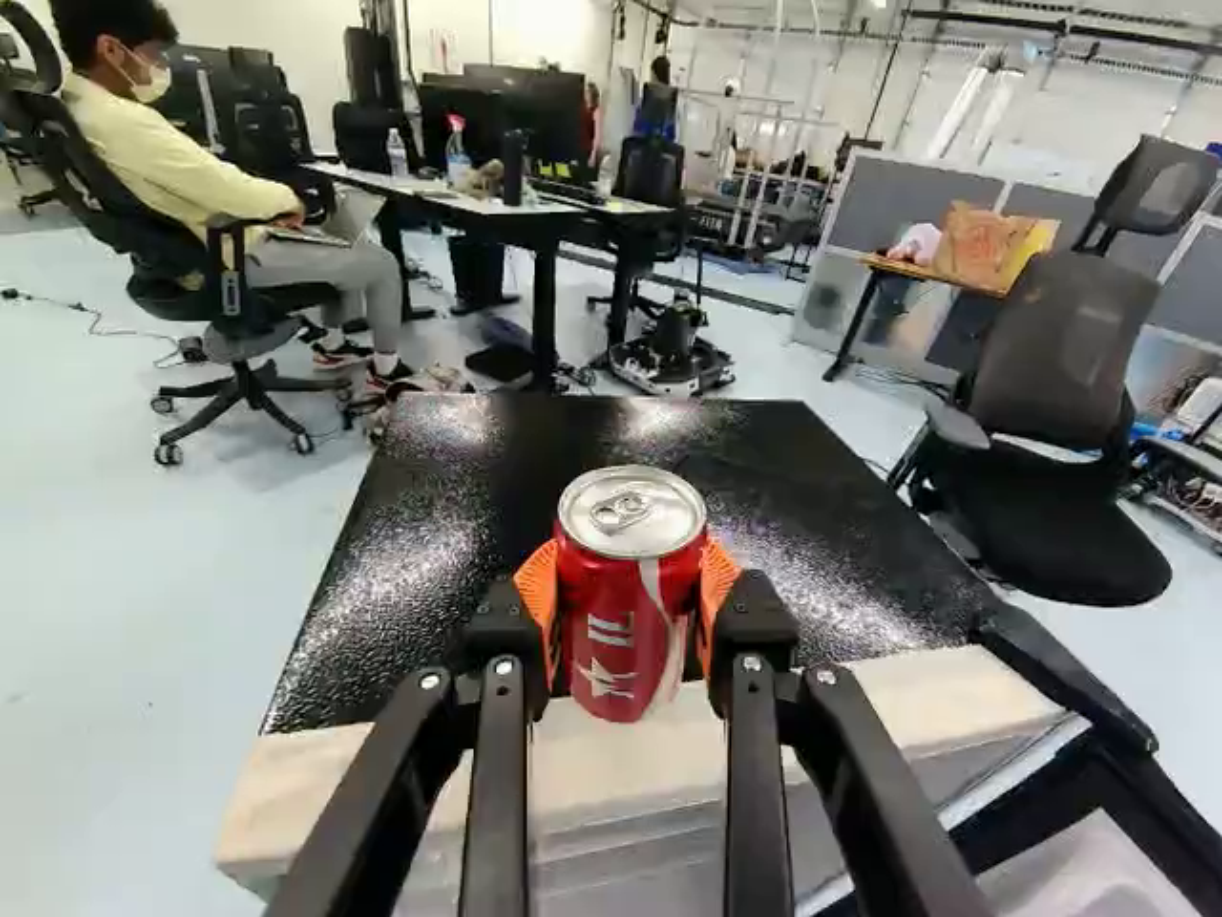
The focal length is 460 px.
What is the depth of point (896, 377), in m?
3.108
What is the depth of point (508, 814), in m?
0.090
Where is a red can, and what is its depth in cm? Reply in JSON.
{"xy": [631, 520], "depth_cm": 17.1}
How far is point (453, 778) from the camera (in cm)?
19.5
